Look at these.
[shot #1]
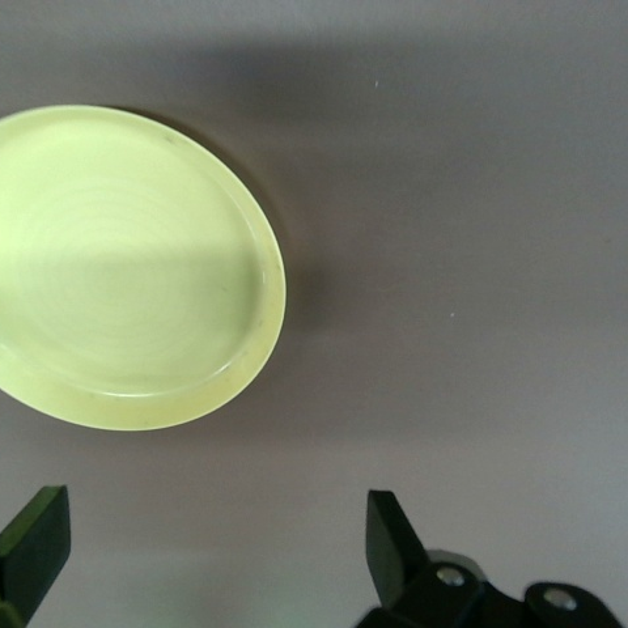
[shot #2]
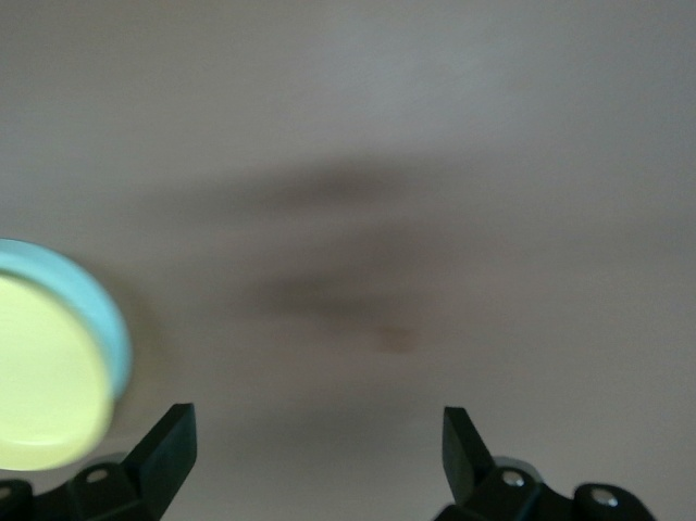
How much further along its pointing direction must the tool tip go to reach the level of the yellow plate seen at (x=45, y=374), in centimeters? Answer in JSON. {"estimate_cm": 18.0}
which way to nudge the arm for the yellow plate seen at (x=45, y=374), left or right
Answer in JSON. {"estimate": "left"}
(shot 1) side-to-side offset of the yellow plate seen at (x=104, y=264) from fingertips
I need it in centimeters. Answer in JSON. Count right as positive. {"right_cm": -6.9}
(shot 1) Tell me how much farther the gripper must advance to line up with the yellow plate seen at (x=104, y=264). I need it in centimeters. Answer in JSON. {"estimate_cm": 11.7}
